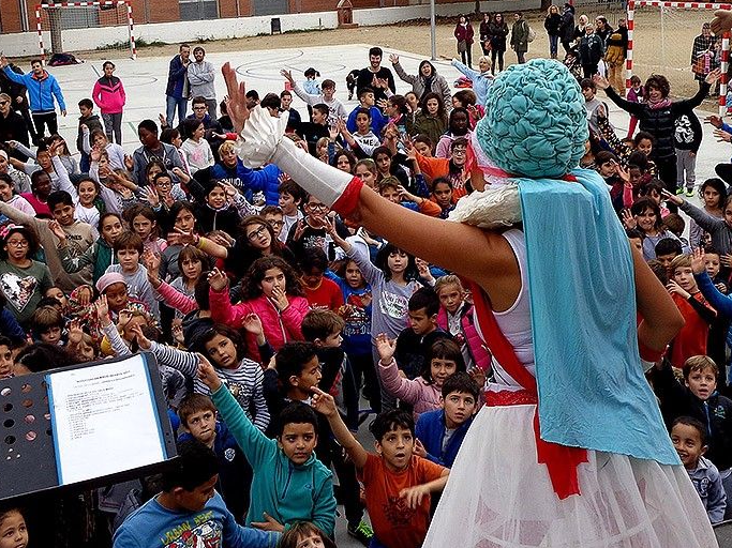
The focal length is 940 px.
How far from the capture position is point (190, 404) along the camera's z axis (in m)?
4.12

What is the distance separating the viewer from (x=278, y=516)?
12.8 feet

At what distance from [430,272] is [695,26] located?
22.2m

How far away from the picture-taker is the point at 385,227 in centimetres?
216

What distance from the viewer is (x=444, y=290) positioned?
218 inches

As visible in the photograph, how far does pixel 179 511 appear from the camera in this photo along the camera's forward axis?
3.45 metres

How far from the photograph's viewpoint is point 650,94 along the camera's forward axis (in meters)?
10.2

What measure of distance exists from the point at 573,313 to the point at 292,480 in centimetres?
206

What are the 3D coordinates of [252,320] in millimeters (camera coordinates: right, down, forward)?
(-664, 273, 5517)

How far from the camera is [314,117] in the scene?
10908 millimetres

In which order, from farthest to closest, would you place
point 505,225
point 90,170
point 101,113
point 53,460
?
point 101,113
point 90,170
point 53,460
point 505,225

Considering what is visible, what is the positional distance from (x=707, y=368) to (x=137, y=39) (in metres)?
35.3

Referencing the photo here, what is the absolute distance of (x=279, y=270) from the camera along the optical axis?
565 cm

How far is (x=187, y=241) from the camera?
6.56m

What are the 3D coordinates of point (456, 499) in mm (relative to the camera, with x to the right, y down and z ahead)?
(218, 545, 2274)

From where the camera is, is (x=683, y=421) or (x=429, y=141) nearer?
(x=683, y=421)

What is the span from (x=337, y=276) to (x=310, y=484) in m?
2.68

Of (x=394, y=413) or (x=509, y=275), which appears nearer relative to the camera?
(x=509, y=275)

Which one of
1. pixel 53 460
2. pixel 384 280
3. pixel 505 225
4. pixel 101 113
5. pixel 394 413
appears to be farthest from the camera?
pixel 101 113

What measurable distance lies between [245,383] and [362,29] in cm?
3866

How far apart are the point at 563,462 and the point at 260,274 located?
144 inches

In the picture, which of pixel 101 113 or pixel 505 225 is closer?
pixel 505 225

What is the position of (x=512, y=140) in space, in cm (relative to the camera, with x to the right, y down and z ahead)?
(35, -31, 222)
